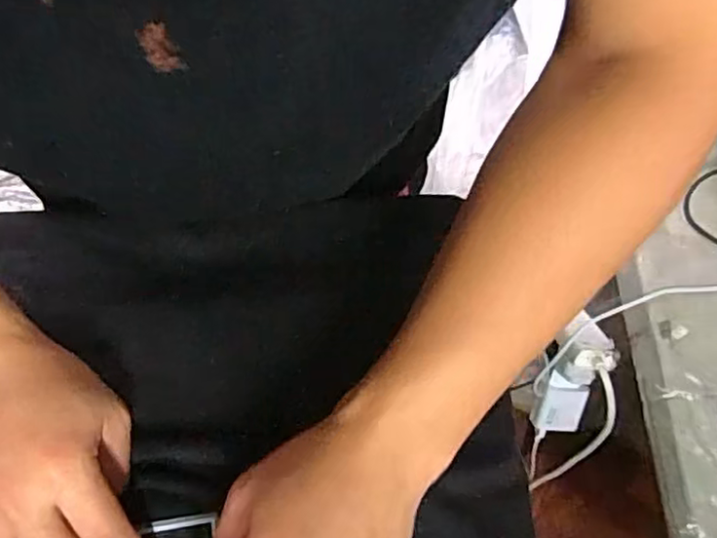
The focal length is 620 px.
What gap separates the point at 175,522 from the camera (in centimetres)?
32.0

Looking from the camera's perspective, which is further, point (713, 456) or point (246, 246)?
point (713, 456)

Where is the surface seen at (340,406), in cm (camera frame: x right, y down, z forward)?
(-1.0, 6.7, 29.2)

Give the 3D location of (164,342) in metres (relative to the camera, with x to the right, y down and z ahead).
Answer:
(-0.123, 0.047, 0.374)

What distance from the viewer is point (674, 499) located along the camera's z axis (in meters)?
0.516

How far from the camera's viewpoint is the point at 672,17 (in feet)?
0.796

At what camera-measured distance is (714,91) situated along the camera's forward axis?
10.18 inches

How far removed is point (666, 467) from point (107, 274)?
46.6 centimetres

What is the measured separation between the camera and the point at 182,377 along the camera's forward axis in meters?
0.372

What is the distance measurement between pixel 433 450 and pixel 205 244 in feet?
0.654

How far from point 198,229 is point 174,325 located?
6.4 centimetres

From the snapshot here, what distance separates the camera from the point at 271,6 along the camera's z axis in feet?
0.755

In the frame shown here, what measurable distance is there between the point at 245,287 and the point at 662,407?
371mm

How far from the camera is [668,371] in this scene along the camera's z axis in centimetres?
54.0

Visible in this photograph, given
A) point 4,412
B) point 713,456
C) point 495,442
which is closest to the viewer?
point 4,412

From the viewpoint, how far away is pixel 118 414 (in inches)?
12.07

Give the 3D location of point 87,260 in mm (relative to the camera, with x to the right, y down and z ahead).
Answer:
(-172, -4, 373)

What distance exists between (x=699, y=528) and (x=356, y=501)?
0.362 meters

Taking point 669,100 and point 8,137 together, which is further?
point 8,137

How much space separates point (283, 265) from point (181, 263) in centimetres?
6.6

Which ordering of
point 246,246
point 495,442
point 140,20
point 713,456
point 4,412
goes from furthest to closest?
point 713,456 > point 246,246 > point 495,442 > point 4,412 > point 140,20

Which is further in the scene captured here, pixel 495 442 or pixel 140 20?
pixel 495 442

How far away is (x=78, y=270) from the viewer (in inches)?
14.65
